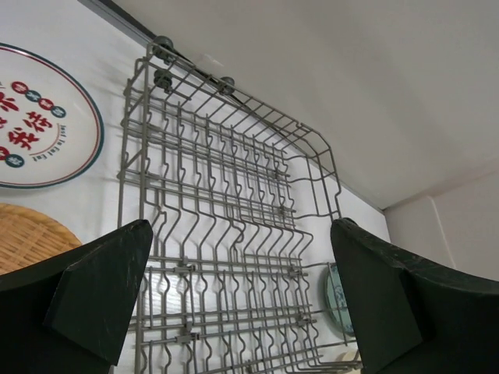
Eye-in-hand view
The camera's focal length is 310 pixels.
In this image, the woven plate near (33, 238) sits on the gripper's left.
Relative to the camera, the woven plate sits at a depth of 11.5 inches.
